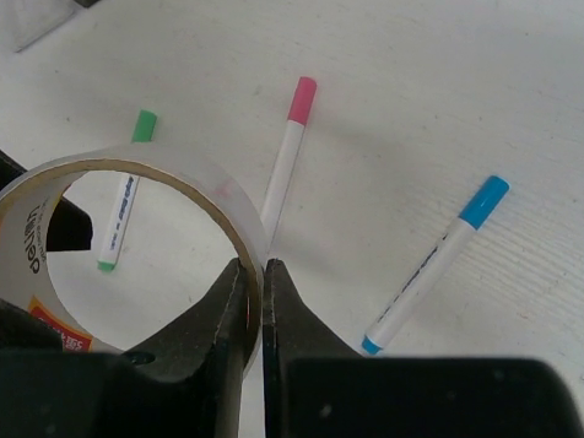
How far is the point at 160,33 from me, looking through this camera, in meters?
0.369 m
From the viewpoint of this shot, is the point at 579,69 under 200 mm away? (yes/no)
no
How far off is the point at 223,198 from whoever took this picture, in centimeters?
14.1 cm
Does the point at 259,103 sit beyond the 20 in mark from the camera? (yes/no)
no
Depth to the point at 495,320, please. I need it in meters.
0.265 m
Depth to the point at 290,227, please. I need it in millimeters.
312 mm
